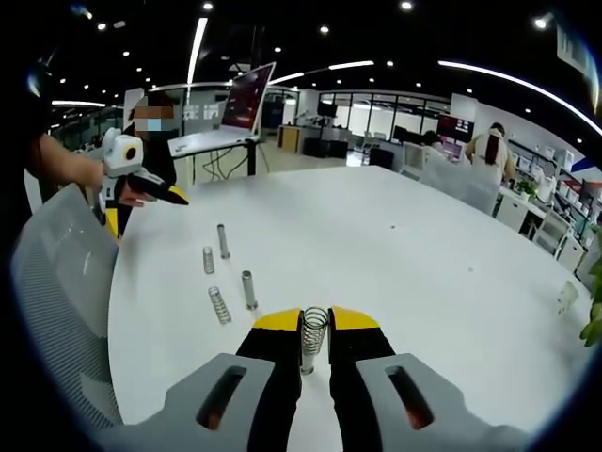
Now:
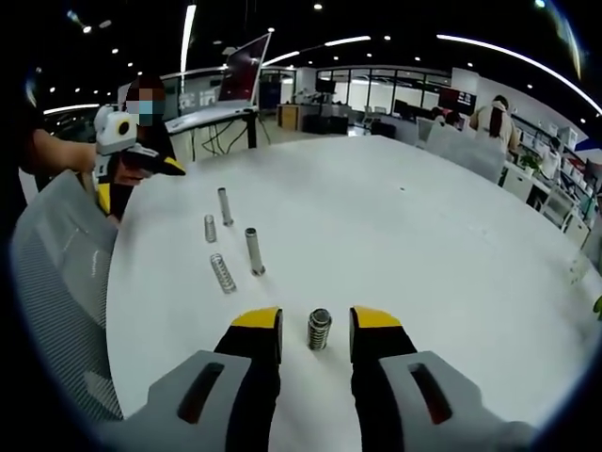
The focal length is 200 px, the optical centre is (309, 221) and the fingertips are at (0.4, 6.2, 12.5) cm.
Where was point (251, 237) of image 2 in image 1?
[247, 279]
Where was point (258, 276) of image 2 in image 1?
[251, 310]
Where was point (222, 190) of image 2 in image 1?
[221, 227]
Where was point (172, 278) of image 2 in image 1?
[172, 304]
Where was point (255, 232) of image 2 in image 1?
[250, 274]
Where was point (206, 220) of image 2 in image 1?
[204, 251]
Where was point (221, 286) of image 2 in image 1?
[218, 316]
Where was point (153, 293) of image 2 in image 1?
[155, 317]
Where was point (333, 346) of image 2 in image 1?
[317, 372]
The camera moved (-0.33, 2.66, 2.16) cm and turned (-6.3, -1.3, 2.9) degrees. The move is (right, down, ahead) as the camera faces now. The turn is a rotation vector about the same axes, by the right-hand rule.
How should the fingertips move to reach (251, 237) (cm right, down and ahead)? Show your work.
In image 1: (247, 279)
Lens distortion: too large to triangulate
Depth ≈ 18.7 cm
Right of the camera = (x - centre x) * depth / focal length = (251 - 309) * 18.7 / 200 = -5.4 cm
Down from the camera = (y - centre y) * depth / focal length = (237 - 221) * 18.7 / 200 = 1.5 cm
Offset = (right, down, depth) - fingertips = (-5.4, 1.5, 18.7) - (0.4, 6.2, 12.5) = (-5.8, -4.7, 6.2) cm
Would closing now pinch that exact spot? no
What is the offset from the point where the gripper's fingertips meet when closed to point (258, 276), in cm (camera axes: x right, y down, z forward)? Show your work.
In image 1: (251, 310)
Lens distortion: too large to triangulate
Depth ≈ 21.5 cm
Right of the camera ≈ -5.7 cm
Down from the camera ≈ 6.2 cm
Offset = (right, down, depth) - fingertips = (-5.7, 6.2, 21.5) - (0.4, 6.2, 12.5) = (-6.1, 0.0, 9.0) cm
Would closing now pinch that exact spot? no
